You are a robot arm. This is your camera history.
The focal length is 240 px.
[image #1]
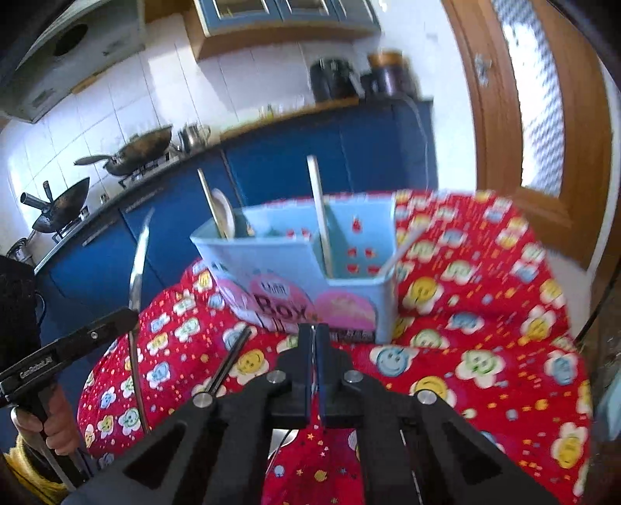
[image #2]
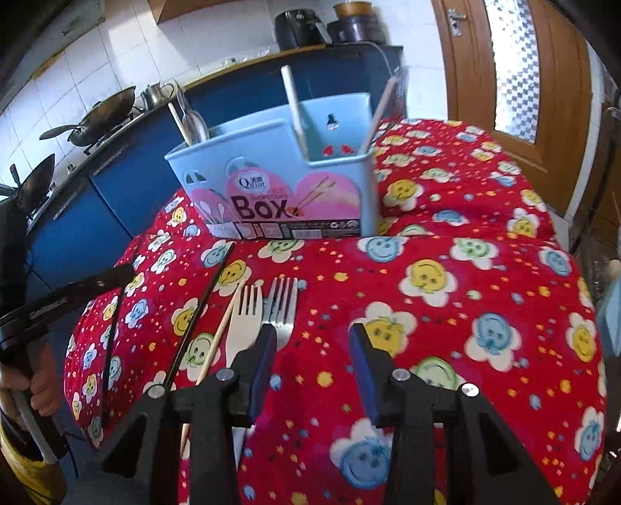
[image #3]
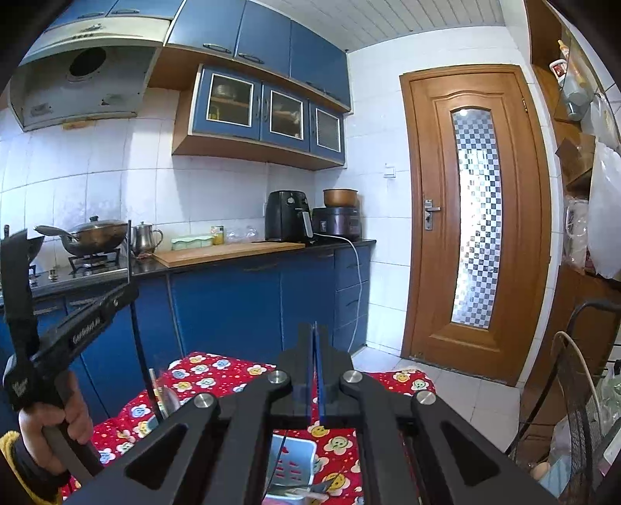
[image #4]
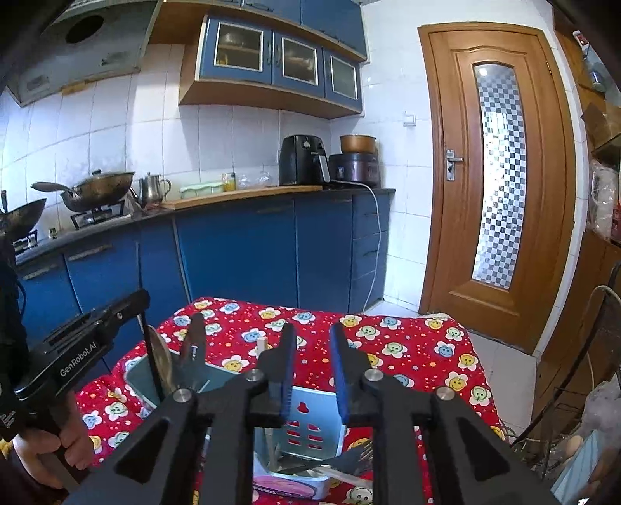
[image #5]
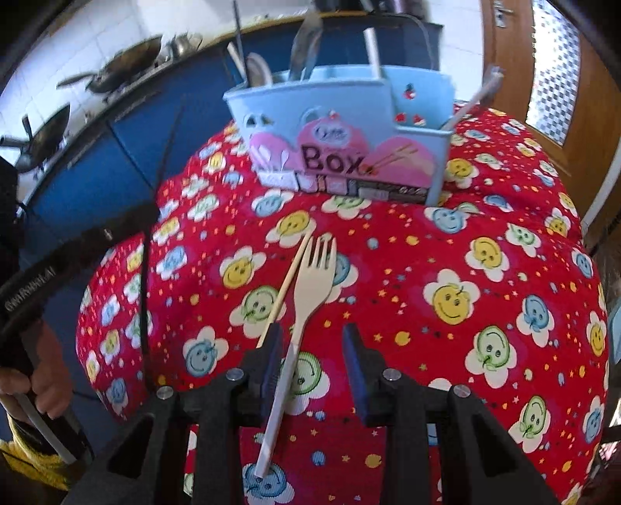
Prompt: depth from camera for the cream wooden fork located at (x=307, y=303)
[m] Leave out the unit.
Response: 0.154

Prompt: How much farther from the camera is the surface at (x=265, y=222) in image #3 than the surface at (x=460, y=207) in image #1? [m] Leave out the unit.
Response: 1.009

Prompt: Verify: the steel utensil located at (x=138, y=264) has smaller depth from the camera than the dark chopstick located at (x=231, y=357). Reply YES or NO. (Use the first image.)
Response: YES.

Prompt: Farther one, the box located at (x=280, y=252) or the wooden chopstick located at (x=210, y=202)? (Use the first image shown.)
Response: wooden chopstick

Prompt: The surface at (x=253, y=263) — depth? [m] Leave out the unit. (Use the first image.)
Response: 0.188

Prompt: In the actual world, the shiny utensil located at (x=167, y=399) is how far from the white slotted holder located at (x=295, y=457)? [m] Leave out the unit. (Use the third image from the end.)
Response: 0.165

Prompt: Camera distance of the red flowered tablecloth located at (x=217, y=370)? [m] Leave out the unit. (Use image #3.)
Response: 0.478

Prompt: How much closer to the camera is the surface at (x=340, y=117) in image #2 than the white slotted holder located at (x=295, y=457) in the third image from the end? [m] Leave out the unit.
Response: 0.032

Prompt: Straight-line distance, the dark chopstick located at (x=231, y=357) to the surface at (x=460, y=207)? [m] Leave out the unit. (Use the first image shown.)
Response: 0.398

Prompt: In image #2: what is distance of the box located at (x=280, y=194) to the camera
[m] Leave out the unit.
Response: 0.181

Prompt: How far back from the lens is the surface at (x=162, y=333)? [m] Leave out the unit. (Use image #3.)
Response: 0.667

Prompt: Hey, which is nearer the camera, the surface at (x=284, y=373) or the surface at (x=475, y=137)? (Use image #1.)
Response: surface at (x=284, y=373)

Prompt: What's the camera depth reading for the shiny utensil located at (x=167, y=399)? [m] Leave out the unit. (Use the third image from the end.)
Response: 0.216

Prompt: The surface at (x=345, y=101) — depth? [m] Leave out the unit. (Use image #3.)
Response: 1.377

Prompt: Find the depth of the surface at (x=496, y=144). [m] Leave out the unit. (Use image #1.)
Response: 0.864

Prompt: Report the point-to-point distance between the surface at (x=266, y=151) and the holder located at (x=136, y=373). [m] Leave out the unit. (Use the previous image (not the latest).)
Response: 1.389

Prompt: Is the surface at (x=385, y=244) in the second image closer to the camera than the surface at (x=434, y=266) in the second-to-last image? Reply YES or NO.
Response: YES.

